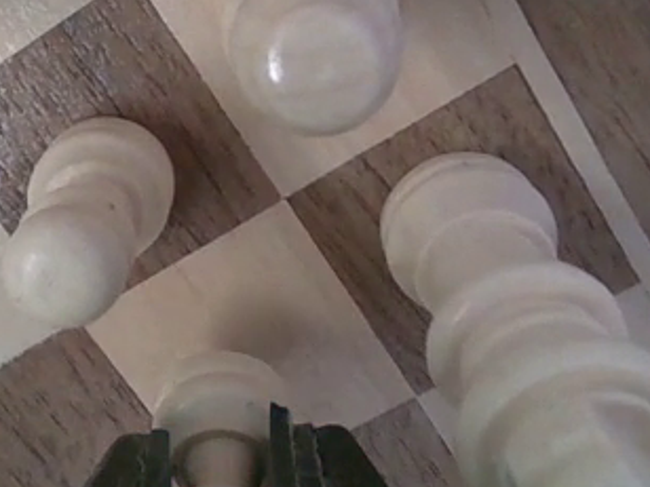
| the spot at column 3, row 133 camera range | 100 millimeters |
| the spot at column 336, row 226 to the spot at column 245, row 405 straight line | 23 millimeters |
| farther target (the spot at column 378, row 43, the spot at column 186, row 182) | The spot at column 186, row 182 |
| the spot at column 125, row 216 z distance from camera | 86 millimeters |
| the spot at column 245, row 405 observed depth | 97 millimeters |
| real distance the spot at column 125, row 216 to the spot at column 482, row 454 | 40 millimeters |
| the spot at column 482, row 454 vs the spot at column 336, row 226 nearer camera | The spot at column 482, row 454 |
